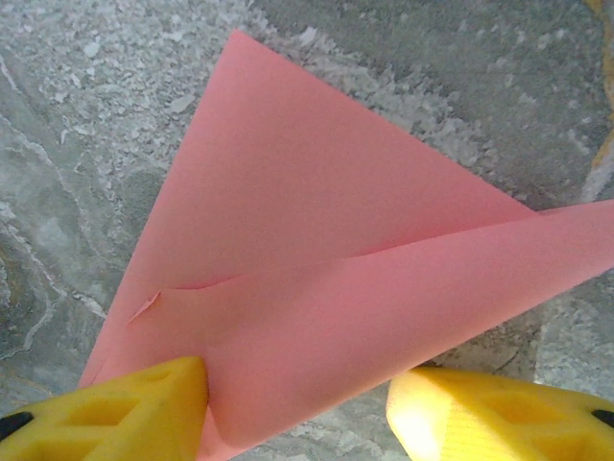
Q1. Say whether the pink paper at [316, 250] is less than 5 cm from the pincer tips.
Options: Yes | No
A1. Yes

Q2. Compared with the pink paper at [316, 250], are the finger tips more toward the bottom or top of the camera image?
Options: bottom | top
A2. bottom

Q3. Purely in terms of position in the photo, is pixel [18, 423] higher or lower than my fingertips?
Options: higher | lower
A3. lower

